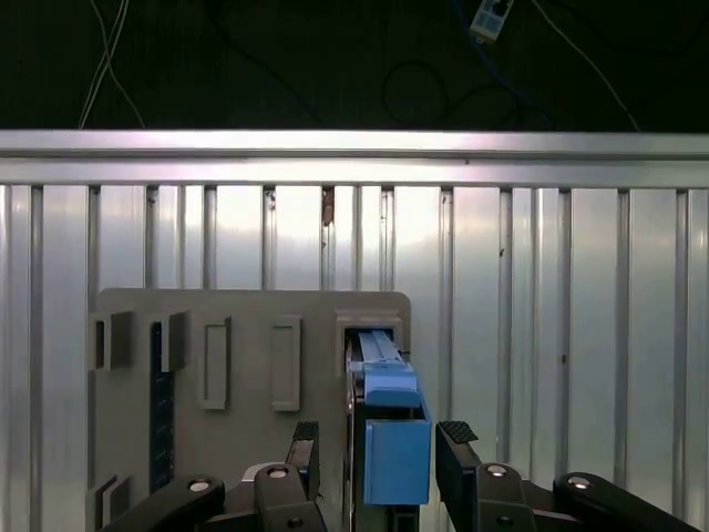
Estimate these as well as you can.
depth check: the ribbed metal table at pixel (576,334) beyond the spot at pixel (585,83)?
nope
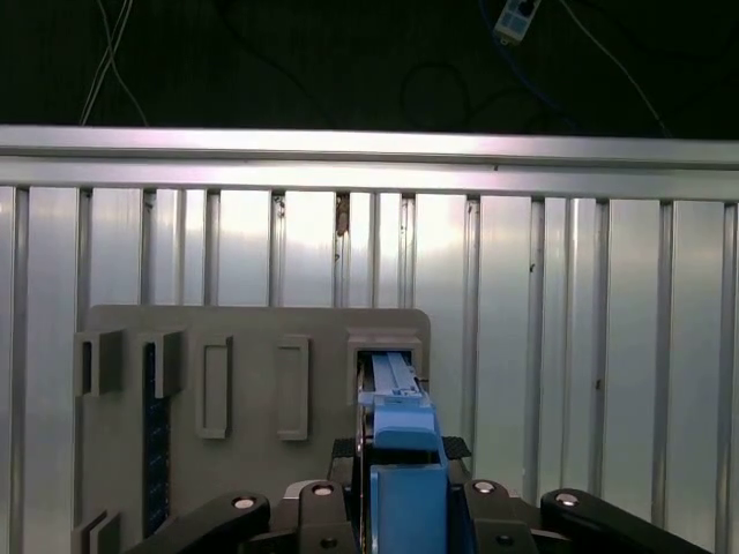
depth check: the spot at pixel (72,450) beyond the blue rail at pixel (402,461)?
yep
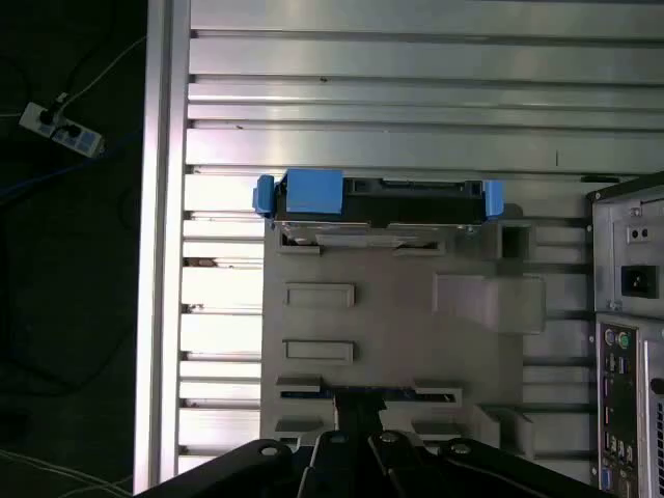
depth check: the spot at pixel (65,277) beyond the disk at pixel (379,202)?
yep
